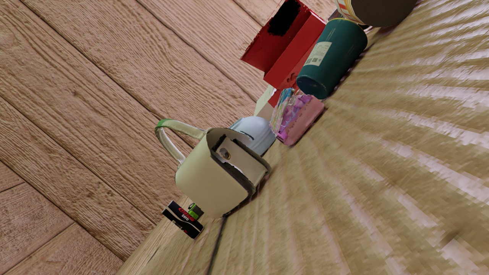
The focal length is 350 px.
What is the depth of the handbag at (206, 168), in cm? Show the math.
Edges: (163, 119), (233, 210)
True span ≈ 17.7 cm
Span in the image = √((233 − 163)² + (210 − 119)²) = 115 px
Depth = focal length × true span / span in the image = 350 × 17.7 / 115 = 53.9 cm
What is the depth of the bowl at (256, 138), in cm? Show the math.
Edges: (241, 117), (269, 147)
True span ≈ 9.1 cm
Span in the image = √((269 − 241)² + (147 − 117)²) = 41 px
Depth = focal length × true span / span in the image = 350 × 9.1 / 41 = 77.7 cm
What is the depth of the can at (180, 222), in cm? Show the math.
Edges: (166, 206), (199, 233)
True span ≈ 8.2 cm
Span in the image = √((199 − 166)² + (233 − 206)²) = 43 px
Depth = focal length × true span / span in the image = 350 × 8.2 / 43 = 66.7 cm
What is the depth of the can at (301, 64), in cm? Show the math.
Edges: (314, 43), (293, 81)
True span ≈ 12.9 cm
Span in the image = √((314 − 293)² + (81 − 43)²) = 43 px
Depth = focal length × true span / span in the image = 350 × 12.9 / 43 = 105.0 cm
